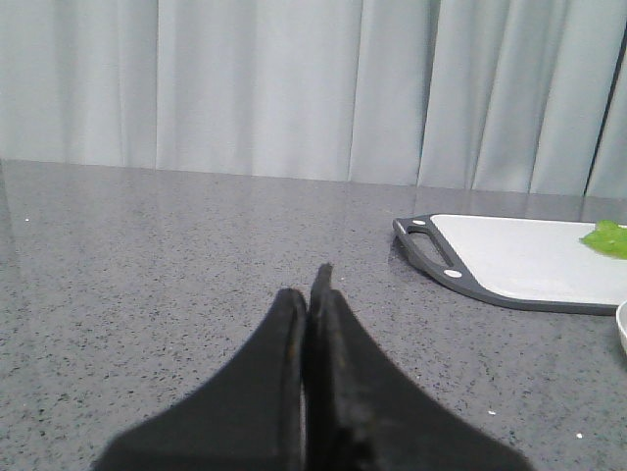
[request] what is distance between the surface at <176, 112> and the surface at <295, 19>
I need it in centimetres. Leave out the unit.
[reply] 23.3
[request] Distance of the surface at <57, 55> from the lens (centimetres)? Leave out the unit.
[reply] 73.2
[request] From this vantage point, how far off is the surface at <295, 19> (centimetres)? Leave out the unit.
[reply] 72.1
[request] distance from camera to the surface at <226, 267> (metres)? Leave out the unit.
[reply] 0.428
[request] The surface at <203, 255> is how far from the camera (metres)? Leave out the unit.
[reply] 0.452
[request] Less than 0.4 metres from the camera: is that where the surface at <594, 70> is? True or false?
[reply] false
